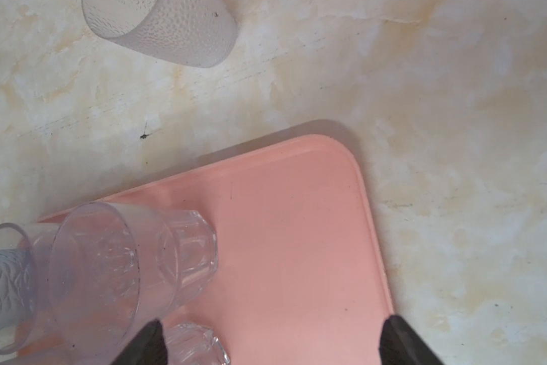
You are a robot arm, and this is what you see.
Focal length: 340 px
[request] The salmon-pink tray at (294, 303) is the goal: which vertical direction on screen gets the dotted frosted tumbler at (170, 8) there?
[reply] down
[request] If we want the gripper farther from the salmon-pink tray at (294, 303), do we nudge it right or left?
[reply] left
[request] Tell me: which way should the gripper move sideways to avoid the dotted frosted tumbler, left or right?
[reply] right
